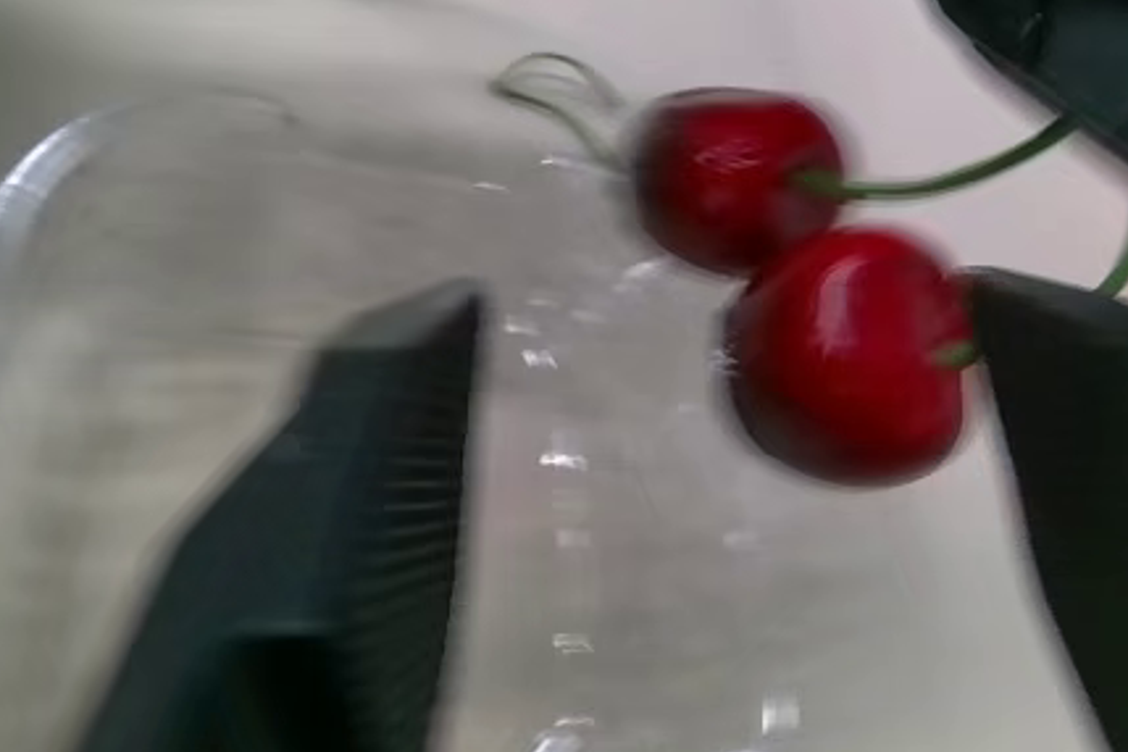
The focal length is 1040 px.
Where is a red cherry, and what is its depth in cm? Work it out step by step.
Location: (842, 395)
Opposite edges: (847, 230), (847, 485)
Size in the image = 485 - 230 = 255 px
Actual size: about 2.6 cm
Depth = focal length * actual size / size in the image = 1040 * 2.6 / 255 = 10.6 cm
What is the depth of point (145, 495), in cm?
23.4
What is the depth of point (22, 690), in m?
0.209
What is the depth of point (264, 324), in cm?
26.4
